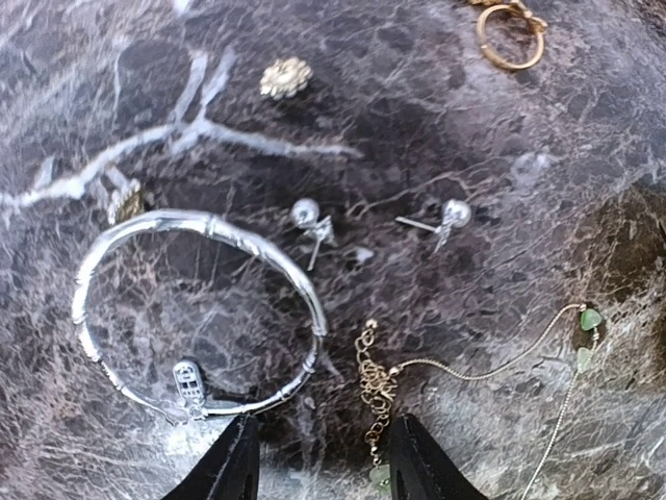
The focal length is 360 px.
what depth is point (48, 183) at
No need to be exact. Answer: ~95 mm
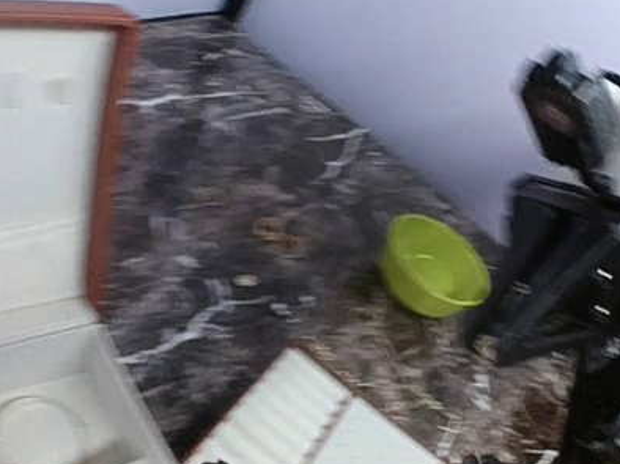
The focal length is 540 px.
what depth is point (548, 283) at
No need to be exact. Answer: ~221 mm
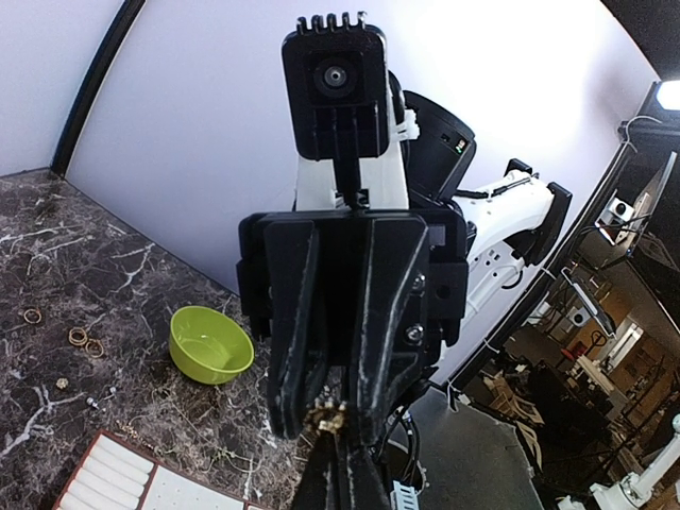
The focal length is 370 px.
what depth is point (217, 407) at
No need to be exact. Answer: ~397 mm
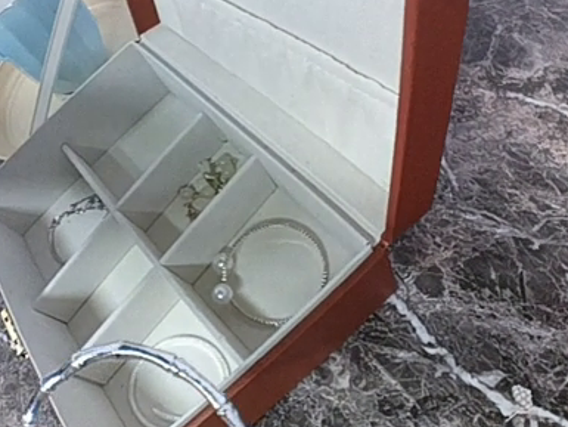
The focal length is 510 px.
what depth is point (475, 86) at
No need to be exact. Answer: ~298 mm
